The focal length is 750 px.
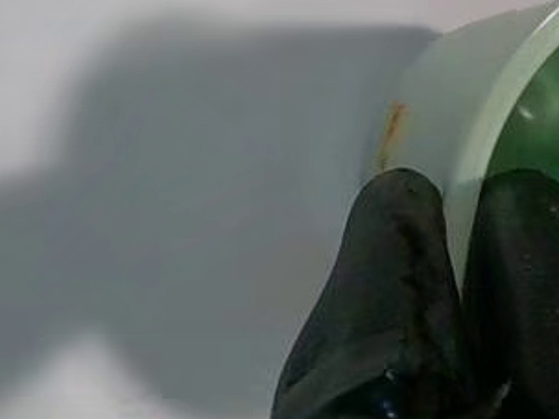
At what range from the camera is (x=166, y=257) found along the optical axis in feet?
0.499

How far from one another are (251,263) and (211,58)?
0.140ft

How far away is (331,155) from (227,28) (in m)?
0.035

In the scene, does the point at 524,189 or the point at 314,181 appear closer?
the point at 524,189

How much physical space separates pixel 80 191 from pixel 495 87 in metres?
0.087

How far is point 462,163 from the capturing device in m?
0.087

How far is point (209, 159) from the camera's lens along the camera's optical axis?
0.155m

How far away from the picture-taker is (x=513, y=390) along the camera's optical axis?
6.4 centimetres

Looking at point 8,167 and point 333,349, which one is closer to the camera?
point 333,349

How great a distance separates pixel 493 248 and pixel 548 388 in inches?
0.84

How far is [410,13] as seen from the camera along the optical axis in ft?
0.568

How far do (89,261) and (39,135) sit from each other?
0.025 meters

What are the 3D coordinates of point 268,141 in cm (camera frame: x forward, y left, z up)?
(15.9, 0.2, 1.4)

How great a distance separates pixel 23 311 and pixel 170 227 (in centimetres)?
2.9

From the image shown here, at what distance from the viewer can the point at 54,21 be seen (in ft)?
0.478

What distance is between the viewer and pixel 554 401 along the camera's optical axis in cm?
6.0

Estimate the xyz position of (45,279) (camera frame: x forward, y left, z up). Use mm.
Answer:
(144, 41, -12)

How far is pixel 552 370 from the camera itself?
61 mm

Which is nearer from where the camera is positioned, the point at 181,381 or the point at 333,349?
the point at 333,349

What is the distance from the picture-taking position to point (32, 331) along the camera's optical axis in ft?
0.470

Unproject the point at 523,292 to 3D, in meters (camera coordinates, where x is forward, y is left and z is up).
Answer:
(0.069, -0.023, -0.008)
